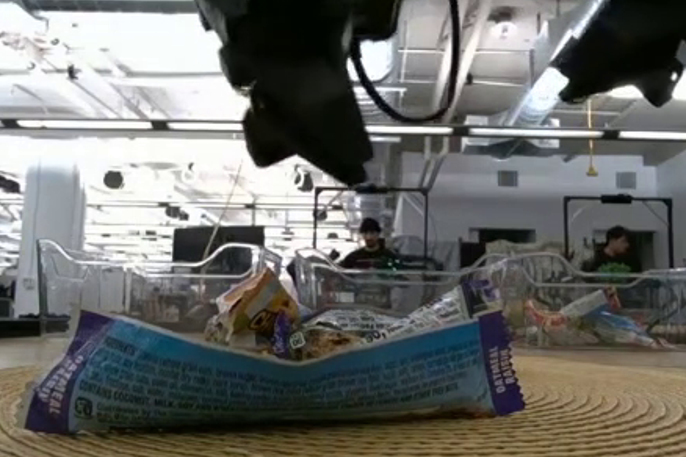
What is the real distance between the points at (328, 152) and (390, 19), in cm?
9.9
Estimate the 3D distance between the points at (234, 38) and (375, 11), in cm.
8.7
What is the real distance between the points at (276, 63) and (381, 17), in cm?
9.7
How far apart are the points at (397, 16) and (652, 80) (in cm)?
19.2
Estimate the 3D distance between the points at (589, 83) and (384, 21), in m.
0.15
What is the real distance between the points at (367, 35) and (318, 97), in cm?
9.6
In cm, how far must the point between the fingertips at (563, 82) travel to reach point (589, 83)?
2.3
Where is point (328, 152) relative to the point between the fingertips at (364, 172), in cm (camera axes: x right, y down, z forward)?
-2.0, -1.4, 1.4
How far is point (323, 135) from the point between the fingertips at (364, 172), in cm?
2.9
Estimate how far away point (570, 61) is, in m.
0.33
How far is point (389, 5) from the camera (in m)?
0.30
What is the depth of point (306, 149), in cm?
27.9
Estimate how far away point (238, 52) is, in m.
0.28
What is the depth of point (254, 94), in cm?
30.0
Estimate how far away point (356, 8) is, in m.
0.30
